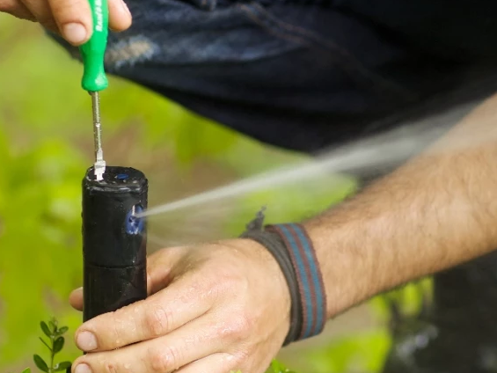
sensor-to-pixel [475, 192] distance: 39.5 inches
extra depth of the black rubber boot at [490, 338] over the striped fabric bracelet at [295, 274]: 15.6 inches
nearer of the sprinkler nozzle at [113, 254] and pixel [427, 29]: the sprinkler nozzle at [113, 254]
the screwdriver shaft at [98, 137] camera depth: 33.0 inches
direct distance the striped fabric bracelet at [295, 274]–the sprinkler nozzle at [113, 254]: 5.6 inches
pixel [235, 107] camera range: 48.3 inches
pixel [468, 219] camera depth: 39.3 inches
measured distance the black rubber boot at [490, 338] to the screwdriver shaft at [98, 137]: 22.9 inches
